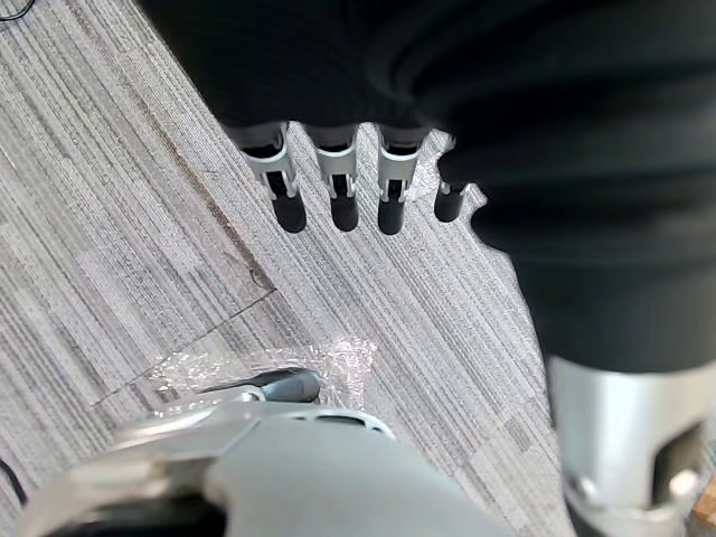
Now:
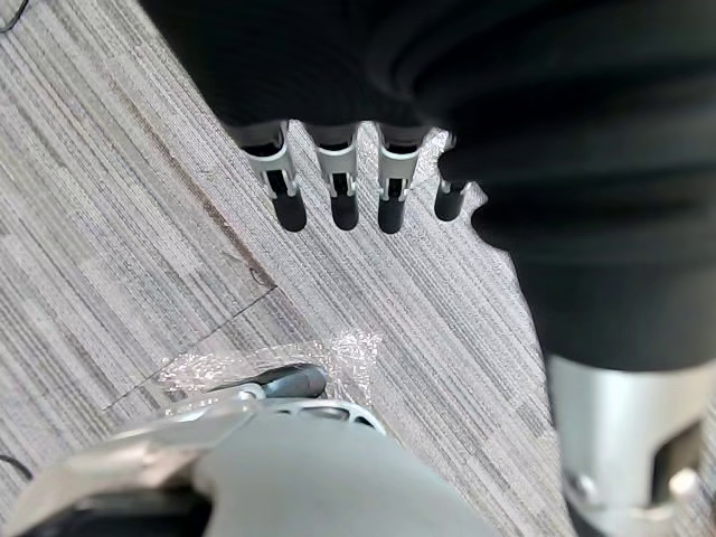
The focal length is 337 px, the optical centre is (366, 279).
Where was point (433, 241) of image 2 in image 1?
[432, 253]
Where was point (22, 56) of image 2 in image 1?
[32, 45]
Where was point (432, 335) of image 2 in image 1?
[427, 345]
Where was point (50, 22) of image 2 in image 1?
[63, 14]
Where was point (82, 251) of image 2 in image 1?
[80, 243]
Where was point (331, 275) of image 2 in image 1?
[331, 281]
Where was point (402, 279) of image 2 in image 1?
[400, 288]
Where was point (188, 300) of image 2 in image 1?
[186, 298]
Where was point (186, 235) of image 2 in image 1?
[187, 233]
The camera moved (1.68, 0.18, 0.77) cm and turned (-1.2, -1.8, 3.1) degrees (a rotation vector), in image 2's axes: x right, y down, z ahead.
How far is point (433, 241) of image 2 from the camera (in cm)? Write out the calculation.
Match in image 1: (432, 253)
Lens distortion: small
With the camera's turn undone = (432, 253) rotated by (1.2, 1.8, -3.1) degrees = (441, 242)
Disparity in x = 441 - 433 = 8 px, too small to triangulate
Depth by eye ~ 59.9 cm
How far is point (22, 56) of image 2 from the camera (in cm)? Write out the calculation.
Match in image 1: (32, 45)
Lens distortion: too large to triangulate
Depth by eye ~ 57.2 cm
